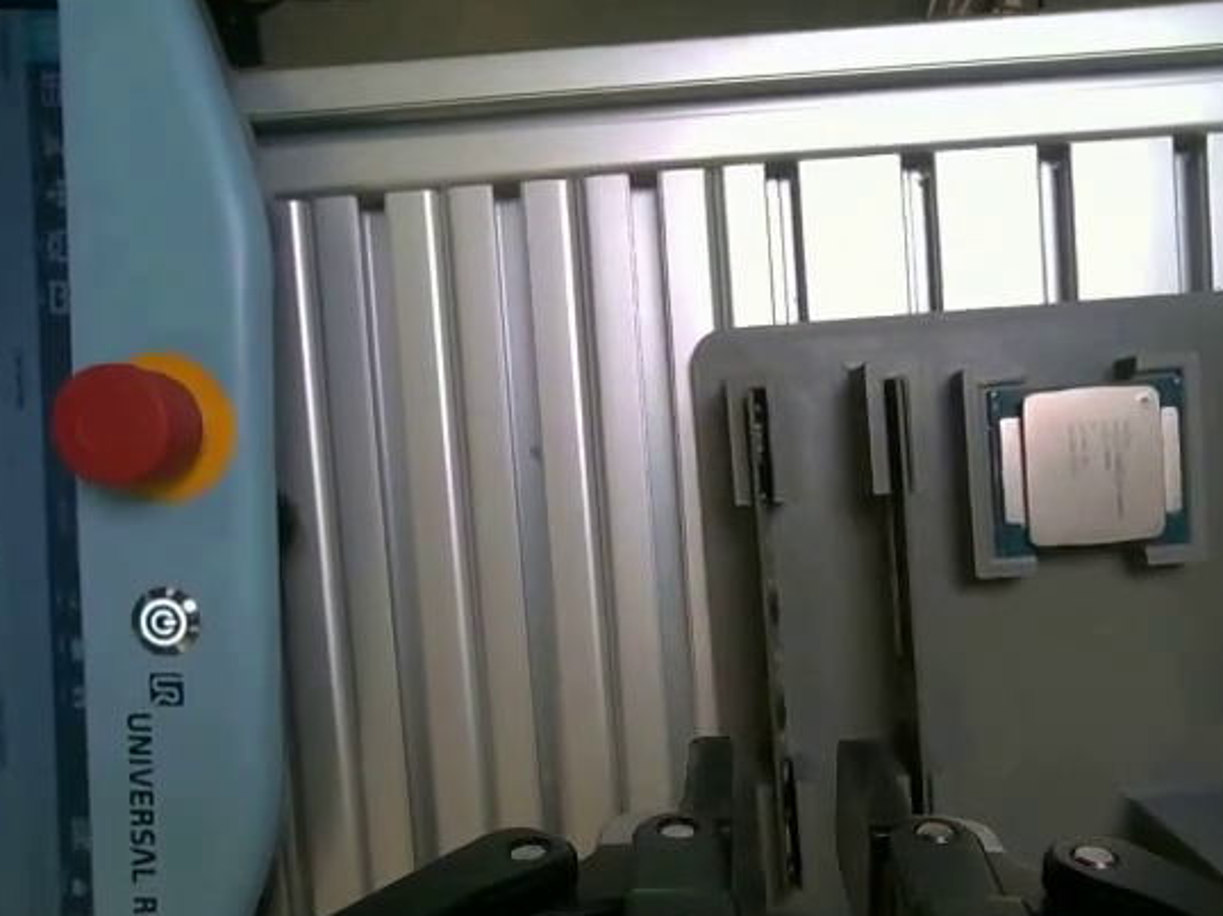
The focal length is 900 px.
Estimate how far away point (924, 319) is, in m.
0.255
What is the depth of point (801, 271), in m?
0.263
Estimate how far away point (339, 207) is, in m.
0.264
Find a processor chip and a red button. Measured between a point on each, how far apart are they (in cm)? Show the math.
Processor chip: at (1099, 471), depth: about 24.1 cm
Red button: at (128, 421), depth: about 20.5 cm
Gap in the image plane: about 24.0 cm
Depth gap = 24.1 - 20.5 = 3.6 cm
Distance = sqrt(gap in the image plane^2 + depth gap^2) = sqrt(24.0^2 + 3.6^2) = 24.3 cm
